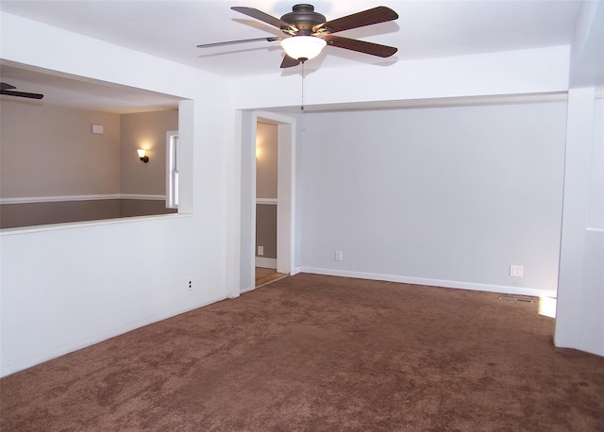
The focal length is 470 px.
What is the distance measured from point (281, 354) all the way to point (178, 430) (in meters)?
1.20

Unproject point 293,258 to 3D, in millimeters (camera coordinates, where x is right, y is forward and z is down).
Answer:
(-121, 6344, 578)

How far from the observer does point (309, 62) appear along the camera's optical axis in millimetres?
4168

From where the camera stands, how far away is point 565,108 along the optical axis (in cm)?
517

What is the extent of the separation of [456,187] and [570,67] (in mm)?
2287

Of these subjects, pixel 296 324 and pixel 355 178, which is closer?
pixel 296 324

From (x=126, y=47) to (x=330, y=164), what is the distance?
10.3 feet

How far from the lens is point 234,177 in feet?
16.7

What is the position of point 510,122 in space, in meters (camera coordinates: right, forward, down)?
(2.37, 5.38, -1.07)

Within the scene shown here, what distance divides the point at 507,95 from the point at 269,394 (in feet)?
9.70

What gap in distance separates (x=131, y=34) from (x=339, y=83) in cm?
183

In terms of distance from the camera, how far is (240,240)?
5176mm

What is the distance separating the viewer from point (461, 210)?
222 inches

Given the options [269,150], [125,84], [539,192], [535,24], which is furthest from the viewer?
[269,150]

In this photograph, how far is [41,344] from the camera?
3.32 m

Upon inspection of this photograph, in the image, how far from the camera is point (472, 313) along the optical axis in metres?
4.68

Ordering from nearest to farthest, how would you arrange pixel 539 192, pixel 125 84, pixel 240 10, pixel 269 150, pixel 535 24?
pixel 240 10
pixel 535 24
pixel 125 84
pixel 539 192
pixel 269 150

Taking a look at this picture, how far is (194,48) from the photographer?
3885 mm

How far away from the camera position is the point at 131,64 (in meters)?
3.94

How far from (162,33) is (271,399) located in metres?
2.66

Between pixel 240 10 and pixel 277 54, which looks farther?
pixel 277 54

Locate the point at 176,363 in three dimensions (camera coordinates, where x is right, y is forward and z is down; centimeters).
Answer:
(-89, 335, 105)
